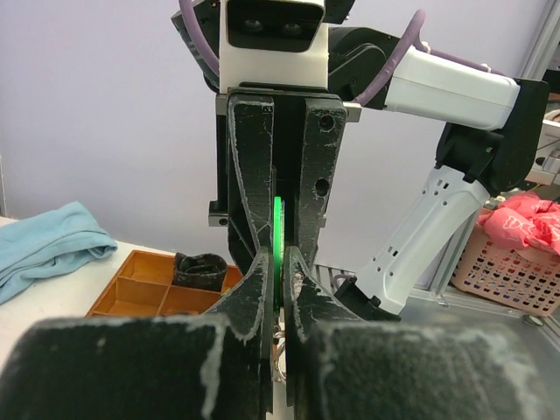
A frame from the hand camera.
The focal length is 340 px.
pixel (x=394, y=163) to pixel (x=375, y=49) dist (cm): 48.8
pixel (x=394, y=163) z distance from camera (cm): 71.1
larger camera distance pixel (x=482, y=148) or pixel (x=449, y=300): pixel (x=449, y=300)
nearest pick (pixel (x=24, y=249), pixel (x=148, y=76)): pixel (x=24, y=249)
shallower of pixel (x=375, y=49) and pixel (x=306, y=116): pixel (x=306, y=116)
